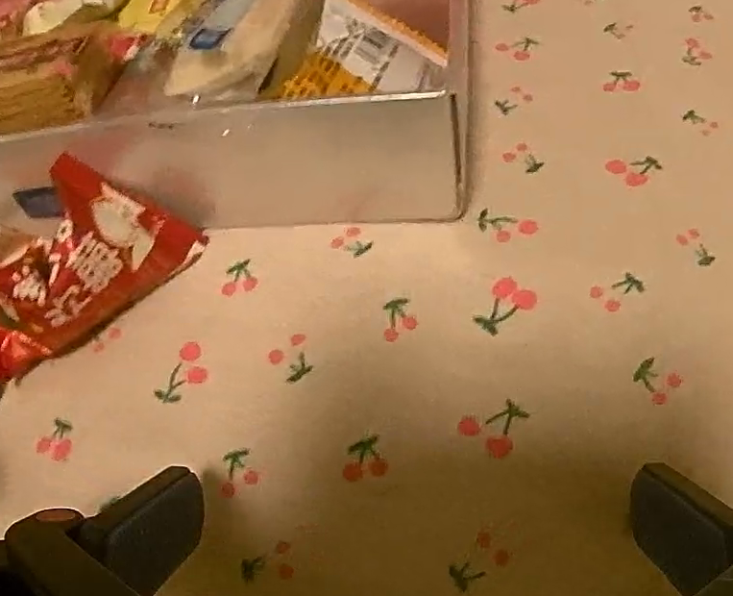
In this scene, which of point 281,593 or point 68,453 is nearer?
point 281,593

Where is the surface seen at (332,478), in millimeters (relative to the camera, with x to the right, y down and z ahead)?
(-8, 42, 165)

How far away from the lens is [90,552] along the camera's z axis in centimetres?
9.0

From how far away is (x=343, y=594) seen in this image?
0.148 metres

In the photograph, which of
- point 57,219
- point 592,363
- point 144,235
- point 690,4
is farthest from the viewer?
point 690,4

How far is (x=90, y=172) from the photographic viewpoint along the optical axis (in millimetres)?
198

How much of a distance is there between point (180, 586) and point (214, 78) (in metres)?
0.133

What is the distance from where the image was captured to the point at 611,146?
0.219 meters

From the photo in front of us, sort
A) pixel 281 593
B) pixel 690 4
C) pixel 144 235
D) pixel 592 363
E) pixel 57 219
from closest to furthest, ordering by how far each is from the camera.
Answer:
1. pixel 281 593
2. pixel 592 363
3. pixel 144 235
4. pixel 57 219
5. pixel 690 4

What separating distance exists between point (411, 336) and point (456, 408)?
2.4 centimetres

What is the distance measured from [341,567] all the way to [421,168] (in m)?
0.105

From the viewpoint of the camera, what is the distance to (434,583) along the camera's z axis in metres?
0.146

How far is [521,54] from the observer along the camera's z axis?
0.255 meters

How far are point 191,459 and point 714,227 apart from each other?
0.160m

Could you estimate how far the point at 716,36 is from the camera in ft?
0.827

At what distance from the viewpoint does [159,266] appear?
0.663 feet

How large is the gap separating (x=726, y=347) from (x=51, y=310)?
18.0 cm

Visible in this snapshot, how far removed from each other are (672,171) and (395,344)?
10.6cm

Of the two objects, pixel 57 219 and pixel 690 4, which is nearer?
pixel 57 219

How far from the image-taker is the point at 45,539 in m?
0.083

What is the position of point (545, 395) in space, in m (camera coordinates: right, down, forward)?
(0.043, 0.024, 0.170)

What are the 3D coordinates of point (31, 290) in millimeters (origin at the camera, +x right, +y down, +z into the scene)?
(-91, -2, 179)

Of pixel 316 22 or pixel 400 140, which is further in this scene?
pixel 316 22
